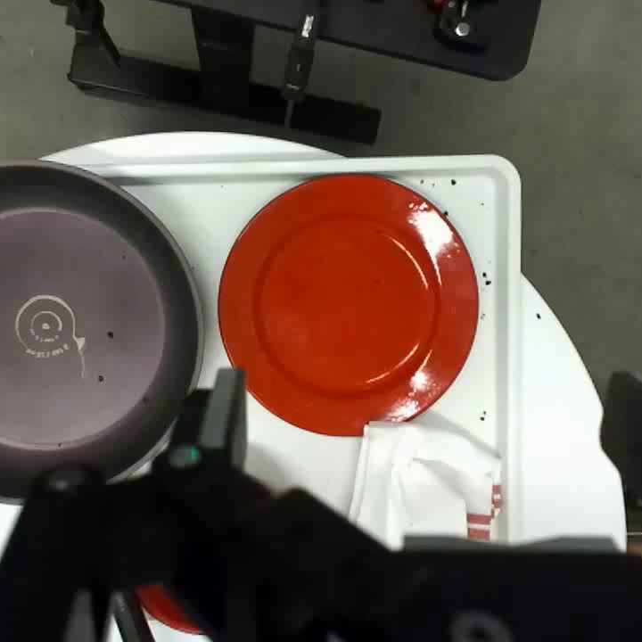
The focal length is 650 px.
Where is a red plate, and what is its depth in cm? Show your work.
Location: (349, 304)
Endpoints: (223, 343), (472, 265)
Apparent size = sqrt((472 - 223)^2 + (343 - 265)^2) = 261 px
Actual size: about 25.4 cm
Depth = focal length * actual size / apparent size = 650 * 25.4 / 261 = 63.3 cm
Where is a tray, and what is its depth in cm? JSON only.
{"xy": [507, 357], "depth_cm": 66.7}
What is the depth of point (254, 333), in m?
0.633
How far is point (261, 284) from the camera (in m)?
0.636
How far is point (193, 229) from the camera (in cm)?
64.0
